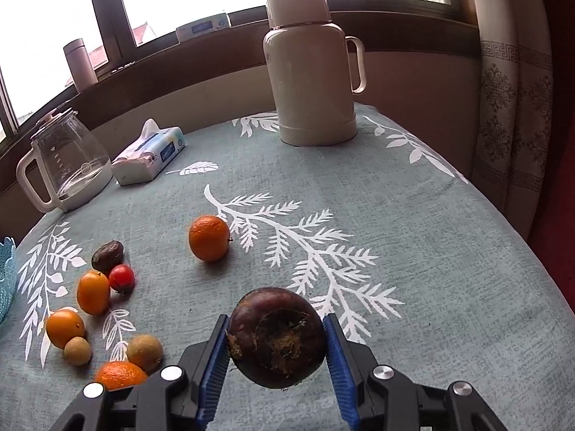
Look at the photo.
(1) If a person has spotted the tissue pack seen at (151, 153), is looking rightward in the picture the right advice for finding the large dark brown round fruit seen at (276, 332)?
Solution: yes
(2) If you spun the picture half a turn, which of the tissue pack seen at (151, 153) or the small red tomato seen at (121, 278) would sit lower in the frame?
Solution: the tissue pack
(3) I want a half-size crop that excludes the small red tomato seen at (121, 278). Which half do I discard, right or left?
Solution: left
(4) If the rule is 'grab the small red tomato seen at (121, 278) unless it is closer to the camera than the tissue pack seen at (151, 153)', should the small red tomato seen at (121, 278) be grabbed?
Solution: no
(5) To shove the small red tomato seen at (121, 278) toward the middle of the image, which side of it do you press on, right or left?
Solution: left
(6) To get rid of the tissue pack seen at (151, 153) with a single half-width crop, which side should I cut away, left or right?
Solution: left
